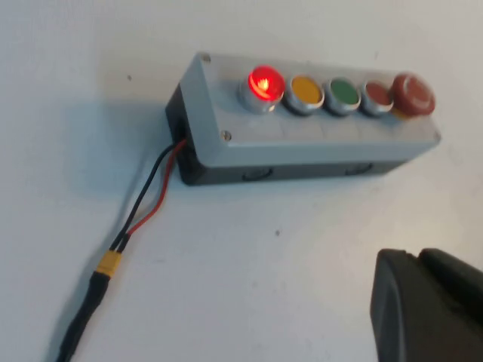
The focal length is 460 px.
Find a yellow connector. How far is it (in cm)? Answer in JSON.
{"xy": [111, 259], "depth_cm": 28.5}
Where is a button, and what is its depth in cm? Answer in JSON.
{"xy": [343, 98], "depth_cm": 31.5}
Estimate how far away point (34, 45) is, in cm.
34.8
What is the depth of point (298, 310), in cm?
32.7
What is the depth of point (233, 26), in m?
0.457
